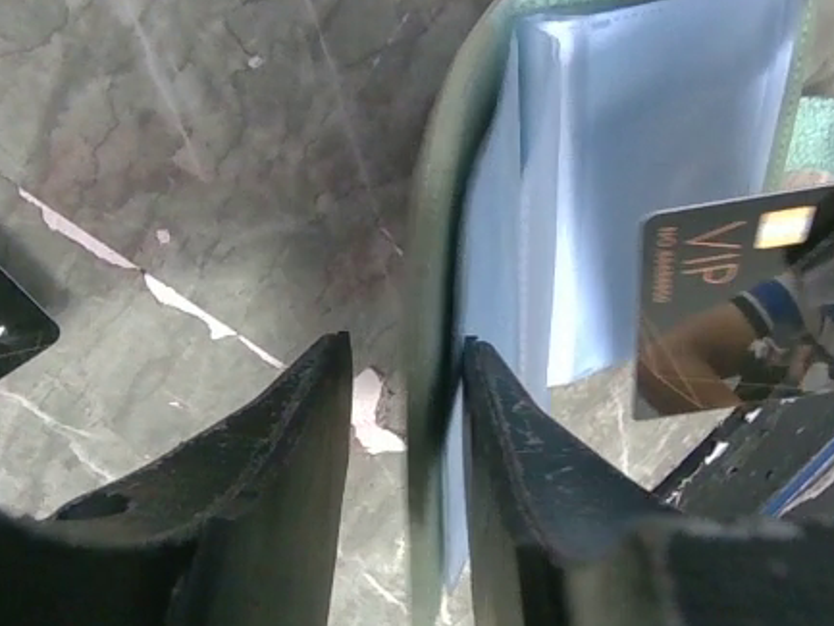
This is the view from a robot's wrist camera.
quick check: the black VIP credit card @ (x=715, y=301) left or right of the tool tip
right
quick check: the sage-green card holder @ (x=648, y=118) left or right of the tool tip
right
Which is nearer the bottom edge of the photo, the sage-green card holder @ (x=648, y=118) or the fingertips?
the fingertips
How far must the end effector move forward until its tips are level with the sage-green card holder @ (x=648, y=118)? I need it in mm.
61 mm
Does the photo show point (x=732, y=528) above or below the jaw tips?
below
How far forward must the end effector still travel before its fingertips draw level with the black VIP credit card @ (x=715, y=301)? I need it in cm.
1.7 cm
